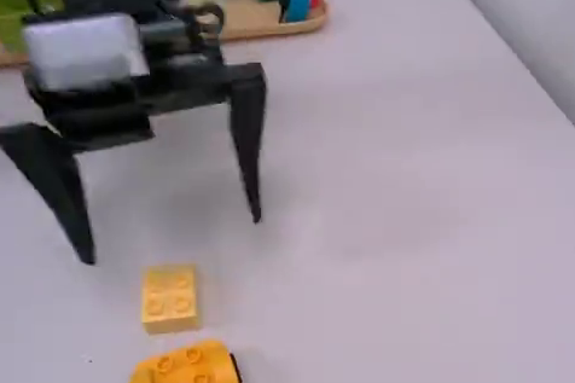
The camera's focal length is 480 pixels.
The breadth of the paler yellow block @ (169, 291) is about 3.2 cm.
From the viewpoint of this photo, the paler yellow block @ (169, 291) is 29.3 cm away.
